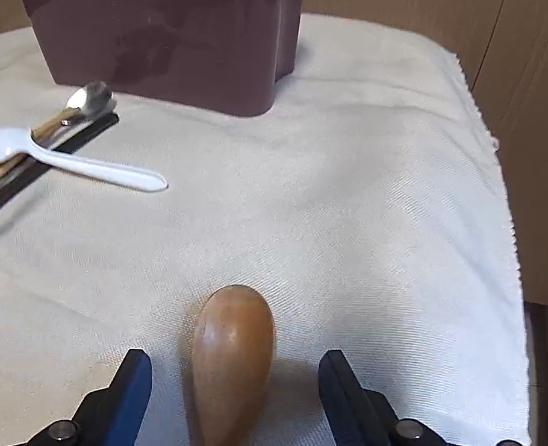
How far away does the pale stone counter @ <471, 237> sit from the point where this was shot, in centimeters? I can't tell, because I don't see any pale stone counter.
How far does pixel <167, 331> lie from the point of view of this shot, in centimeters? Roughly 13.3cm from the viewpoint.
What's the distance from my viewpoint to the brown wooden spoon @ <229, 352>, in centimeters? It's about 12.2cm away.
